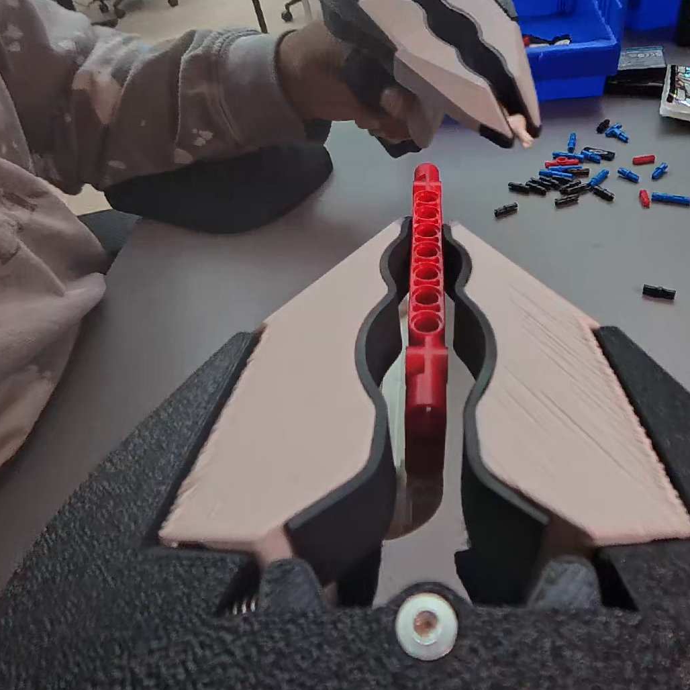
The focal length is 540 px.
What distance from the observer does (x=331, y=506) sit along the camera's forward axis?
0.232 ft

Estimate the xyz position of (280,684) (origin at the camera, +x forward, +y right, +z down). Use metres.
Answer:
(0.053, -0.005, 0.029)

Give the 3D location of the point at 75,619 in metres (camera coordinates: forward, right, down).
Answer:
(0.065, -0.026, 0.027)

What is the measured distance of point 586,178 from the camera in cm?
35.0

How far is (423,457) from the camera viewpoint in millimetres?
101

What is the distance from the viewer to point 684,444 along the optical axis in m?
0.070

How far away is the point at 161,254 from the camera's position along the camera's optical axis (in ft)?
1.298

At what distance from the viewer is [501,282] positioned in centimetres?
10.4

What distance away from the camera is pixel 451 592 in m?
0.198

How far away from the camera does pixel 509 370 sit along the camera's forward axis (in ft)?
0.278

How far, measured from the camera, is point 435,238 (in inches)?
4.80

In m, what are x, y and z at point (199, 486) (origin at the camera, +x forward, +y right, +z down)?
(0.076, -0.017, 0.017)
